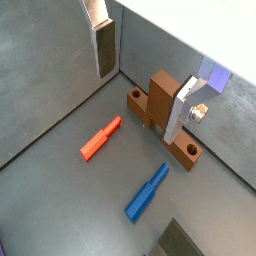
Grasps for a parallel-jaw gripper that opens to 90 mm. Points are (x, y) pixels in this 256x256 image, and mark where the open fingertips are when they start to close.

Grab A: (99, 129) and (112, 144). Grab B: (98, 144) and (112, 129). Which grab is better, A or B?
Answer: A

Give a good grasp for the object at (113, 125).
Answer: [[89, 135], [108, 152]]

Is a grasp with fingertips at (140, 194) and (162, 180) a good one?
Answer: No

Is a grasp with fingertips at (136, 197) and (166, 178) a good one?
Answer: No

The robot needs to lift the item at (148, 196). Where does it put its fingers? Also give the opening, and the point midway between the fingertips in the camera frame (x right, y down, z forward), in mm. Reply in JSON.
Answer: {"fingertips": [[139, 181], [157, 204]], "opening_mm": 44, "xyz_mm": [42, 85, 281]}

